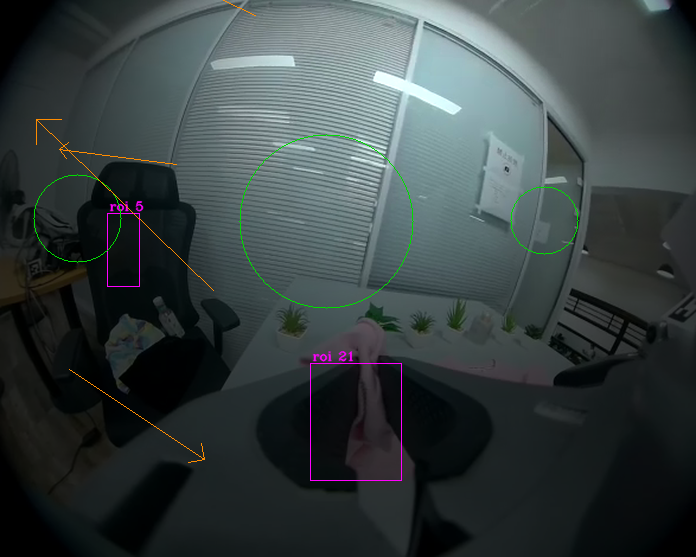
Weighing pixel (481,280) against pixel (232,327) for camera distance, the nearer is pixel (232,327).
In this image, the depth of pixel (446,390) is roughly 62 mm.
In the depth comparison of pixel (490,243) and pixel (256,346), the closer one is pixel (256,346).
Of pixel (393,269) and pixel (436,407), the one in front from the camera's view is pixel (436,407).
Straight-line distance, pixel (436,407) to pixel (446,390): 8 mm.
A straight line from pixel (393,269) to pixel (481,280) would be 600 mm long.
